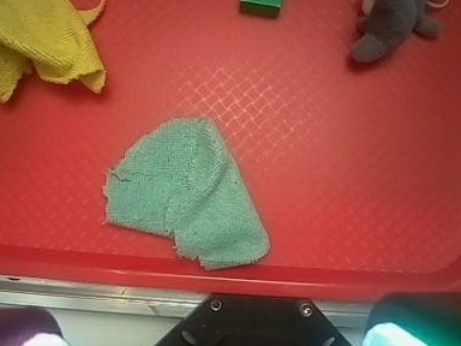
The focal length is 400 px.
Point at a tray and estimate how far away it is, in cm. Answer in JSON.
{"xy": [358, 168], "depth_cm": 28.7}
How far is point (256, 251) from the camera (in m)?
0.278
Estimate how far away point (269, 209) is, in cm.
28.6
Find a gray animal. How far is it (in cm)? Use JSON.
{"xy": [393, 12], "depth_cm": 25.9}
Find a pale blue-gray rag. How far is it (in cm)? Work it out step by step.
Location: (189, 191)
Edge pixels: (147, 135), (203, 265)
Size in pixels = √((203 - 147)² + (265 - 135)²) = 142 px
True size ≈ 10.1 cm
Depth = focal length × true size / size in pixels = 400 × 10.1 / 142 = 28.5 cm
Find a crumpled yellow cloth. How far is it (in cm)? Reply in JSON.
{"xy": [22, 28], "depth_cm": 27.3}
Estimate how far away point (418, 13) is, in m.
0.279
